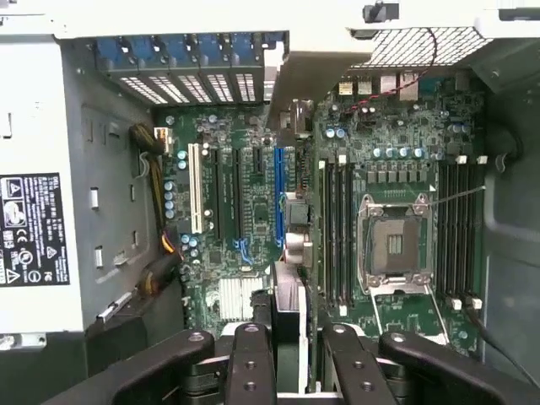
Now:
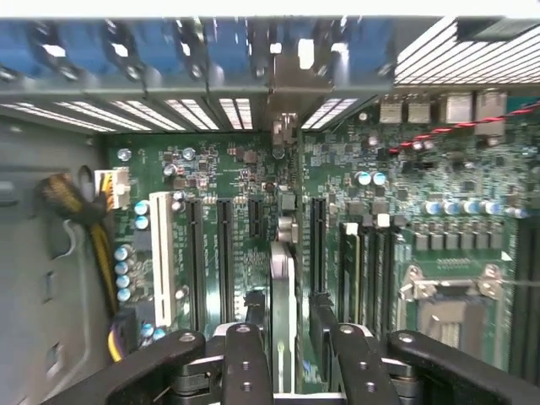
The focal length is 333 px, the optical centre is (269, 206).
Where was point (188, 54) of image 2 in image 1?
[221, 49]
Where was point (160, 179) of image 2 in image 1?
[194, 136]
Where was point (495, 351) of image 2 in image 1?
[427, 256]
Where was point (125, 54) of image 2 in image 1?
[190, 49]
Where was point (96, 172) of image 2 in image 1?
[155, 128]
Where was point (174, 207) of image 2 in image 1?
[203, 153]
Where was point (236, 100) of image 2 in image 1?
[245, 76]
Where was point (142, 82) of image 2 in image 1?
[198, 63]
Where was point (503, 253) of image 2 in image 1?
[430, 186]
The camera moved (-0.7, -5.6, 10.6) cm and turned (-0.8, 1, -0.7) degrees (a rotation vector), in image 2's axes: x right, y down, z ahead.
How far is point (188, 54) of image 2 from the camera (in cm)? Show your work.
Match in image 1: (221, 49)
Lens distortion: small
Corrected for the turn = (221, 49) rotated by (0.8, -1, 0.7) degrees = (217, 42)
Disparity in x = 217 − 188 = 29 px
Pixels from centre = 217 − 269 = -52 px
Depth = (focal length × move right − pixels from centre × move ahead) / disparity = (333 × (-0.7) − (-52) × 10.6) / 29 = (-233.1 − (-551.2)) / 29 = 318.1 / 29 = 11.0 cm
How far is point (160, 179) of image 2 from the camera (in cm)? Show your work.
Match in image 1: (194, 136)
Lens distortion: small
Corrected for the turn = (194, 136) rotated by (0.8, -1, 0.7) degrees = (189, 130)
Disparity in y = 130 − 179 = -49 px
Pixels from centre = 130 − 206 = -76 px
Depth = (focal length × move down − pixels from centre × move ahead) / disparity = (333 × (-5.6) − (-76) × 10.6) / (-49) = (-1864.8 − (-805.6)) / (-49) = -1059.2 / (-49) = 21.6 cm
